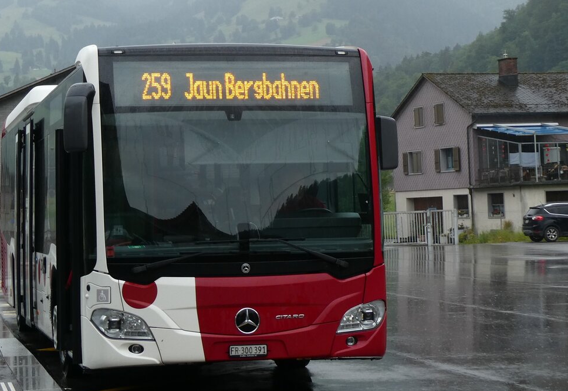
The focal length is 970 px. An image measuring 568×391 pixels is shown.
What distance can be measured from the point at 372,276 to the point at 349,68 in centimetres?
180

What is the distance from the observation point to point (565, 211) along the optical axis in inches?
1654

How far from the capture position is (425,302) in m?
17.5

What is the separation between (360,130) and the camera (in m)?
8.20

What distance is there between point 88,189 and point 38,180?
3.09 meters

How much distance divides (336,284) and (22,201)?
5911 millimetres

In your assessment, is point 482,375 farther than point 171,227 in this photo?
Yes

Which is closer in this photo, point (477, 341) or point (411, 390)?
point (411, 390)

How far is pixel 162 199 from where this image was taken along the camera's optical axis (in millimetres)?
7774

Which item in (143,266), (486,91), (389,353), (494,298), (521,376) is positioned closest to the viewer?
(143,266)

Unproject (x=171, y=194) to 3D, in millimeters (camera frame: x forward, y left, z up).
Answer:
(7804, 906, 9)

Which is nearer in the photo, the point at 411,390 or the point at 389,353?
the point at 411,390

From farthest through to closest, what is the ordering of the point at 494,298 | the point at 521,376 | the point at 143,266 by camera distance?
the point at 494,298
the point at 521,376
the point at 143,266

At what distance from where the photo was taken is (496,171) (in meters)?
57.2

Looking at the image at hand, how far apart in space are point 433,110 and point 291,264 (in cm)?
5703

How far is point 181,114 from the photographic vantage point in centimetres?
799

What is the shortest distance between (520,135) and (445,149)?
6.49 meters

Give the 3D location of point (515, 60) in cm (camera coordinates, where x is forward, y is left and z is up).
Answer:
(6206, -1487, 867)

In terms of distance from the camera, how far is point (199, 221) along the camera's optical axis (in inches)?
306

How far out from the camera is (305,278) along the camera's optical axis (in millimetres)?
7834

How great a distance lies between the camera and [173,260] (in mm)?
7647

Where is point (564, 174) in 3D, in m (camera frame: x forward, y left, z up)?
(54.73, -15.93, 1.17)

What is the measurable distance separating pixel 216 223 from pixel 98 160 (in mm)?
1064
